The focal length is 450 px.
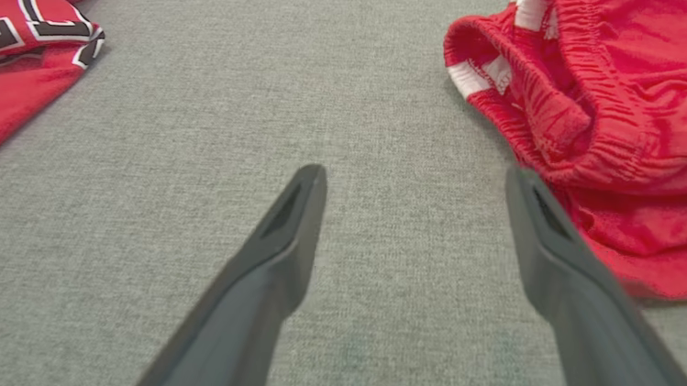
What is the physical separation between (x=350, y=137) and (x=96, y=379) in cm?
12.4

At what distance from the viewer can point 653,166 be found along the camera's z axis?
0.439ft

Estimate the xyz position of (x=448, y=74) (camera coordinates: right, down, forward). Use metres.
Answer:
(0.053, -0.060, 0.219)

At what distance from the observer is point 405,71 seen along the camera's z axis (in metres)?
0.22

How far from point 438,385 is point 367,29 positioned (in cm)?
19.2

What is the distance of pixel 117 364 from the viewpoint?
0.507ft

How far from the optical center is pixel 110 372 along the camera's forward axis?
0.503 feet

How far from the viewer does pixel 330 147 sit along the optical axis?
19.6 centimetres

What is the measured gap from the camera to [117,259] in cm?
17.5

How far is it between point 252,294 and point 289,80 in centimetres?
17.0

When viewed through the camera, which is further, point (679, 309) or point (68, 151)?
point (68, 151)

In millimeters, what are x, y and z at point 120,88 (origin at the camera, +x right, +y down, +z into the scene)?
(-111, -53, 236)

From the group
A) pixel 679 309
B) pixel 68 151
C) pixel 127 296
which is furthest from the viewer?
pixel 68 151

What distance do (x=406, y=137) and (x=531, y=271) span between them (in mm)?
120

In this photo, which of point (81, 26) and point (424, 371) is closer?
point (424, 371)

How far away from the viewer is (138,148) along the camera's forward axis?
0.21m

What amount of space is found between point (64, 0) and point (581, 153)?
28.9cm

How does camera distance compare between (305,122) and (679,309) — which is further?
(305,122)

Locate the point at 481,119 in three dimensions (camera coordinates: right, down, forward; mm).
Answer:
(63, -34, 198)

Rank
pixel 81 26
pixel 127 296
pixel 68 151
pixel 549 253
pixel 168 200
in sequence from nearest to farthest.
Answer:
1. pixel 549 253
2. pixel 127 296
3. pixel 168 200
4. pixel 68 151
5. pixel 81 26

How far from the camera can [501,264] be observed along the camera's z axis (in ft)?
0.51

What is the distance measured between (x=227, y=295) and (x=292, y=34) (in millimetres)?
211

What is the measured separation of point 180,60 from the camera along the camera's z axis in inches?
9.70
